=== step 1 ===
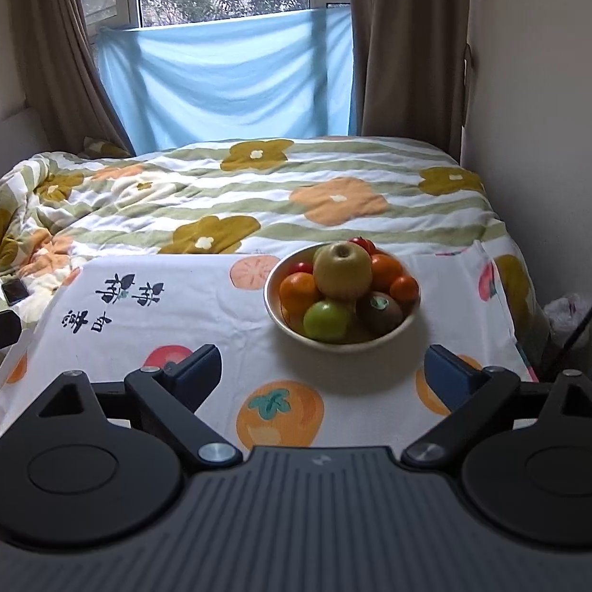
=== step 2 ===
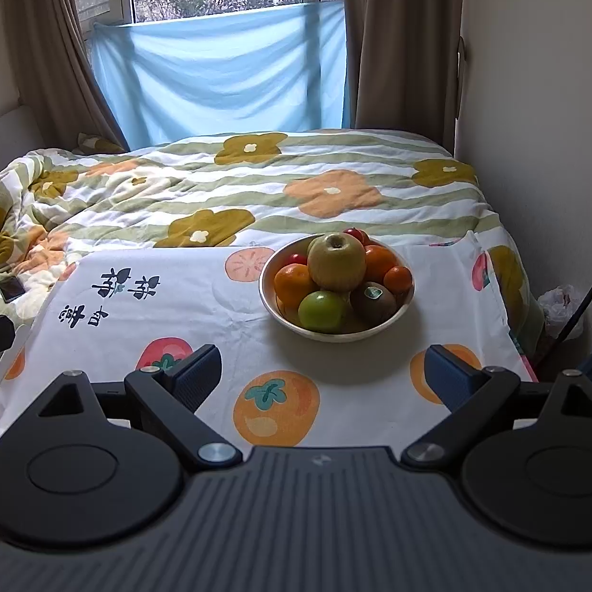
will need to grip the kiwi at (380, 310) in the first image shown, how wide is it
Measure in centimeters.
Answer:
4.7 centimeters.
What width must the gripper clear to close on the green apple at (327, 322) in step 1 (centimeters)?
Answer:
5.3 centimeters.
